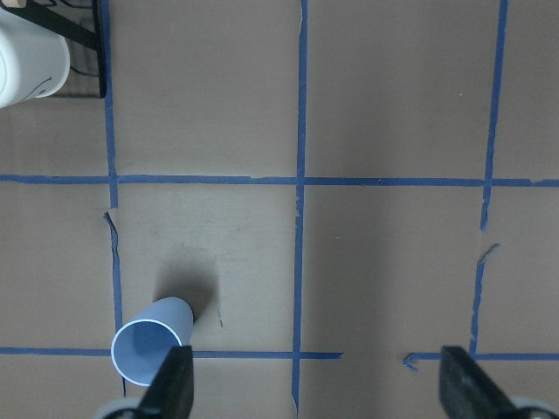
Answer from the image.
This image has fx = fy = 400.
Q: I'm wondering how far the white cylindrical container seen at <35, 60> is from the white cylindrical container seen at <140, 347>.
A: About 0.336 meters
